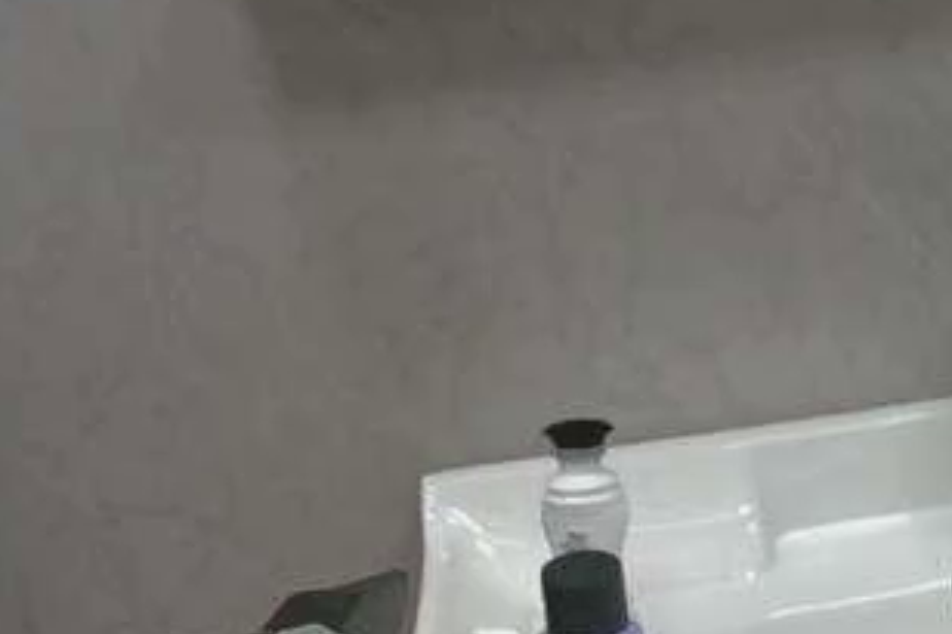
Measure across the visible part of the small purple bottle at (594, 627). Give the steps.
Actual span ~ 3.9 cm
Opposite edges: (545, 627), (638, 627)
Span in the image = 638 - 545 = 93 px
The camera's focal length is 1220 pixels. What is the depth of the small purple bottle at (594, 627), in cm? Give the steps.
Distance from the camera = focal length * actual span / span in the image = 1220 * 3.9 / 93 = 51.2 cm
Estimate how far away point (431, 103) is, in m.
0.76
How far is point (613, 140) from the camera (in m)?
0.77
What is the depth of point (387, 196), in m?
0.77
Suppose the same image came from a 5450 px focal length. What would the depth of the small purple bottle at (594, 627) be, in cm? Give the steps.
Distance from the camera = focal length * actual span / span in the image = 5450 * 3.9 / 93 = 228.5 cm
